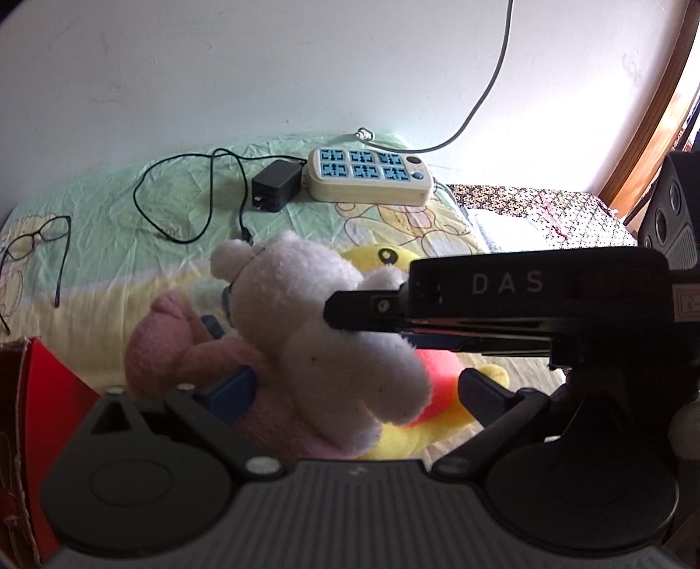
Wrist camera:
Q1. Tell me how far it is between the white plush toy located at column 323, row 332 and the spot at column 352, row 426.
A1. 4.6 cm

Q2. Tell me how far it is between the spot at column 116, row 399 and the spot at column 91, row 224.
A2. 40.4 cm

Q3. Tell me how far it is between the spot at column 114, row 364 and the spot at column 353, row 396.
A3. 23.9 cm

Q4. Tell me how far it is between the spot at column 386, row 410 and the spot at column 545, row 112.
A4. 80.4 cm

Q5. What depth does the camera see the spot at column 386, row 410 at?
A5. 14.0 cm

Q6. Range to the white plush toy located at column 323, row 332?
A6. 14.7 cm

